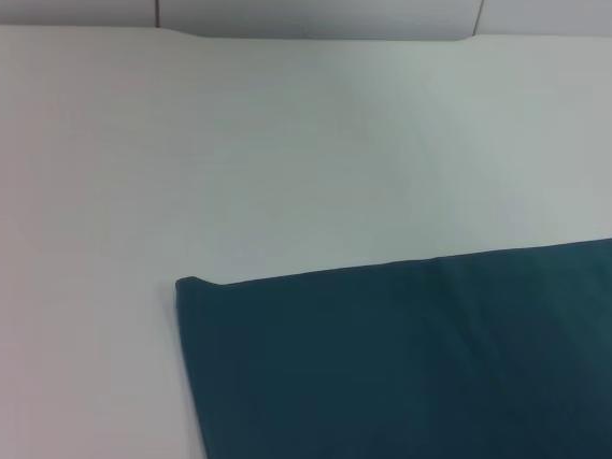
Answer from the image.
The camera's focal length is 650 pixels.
The blue shirt at (425, 381) — depth? A rough figure will do. Reply in plain English.
Depth: 38 cm.
Point (393, 19) — depth? A rough figure will do. Reply in plain English.
Depth: 77 cm.
Point (115, 385) — depth? A rough figure will do. Reply in plain English.
Depth: 36 cm.
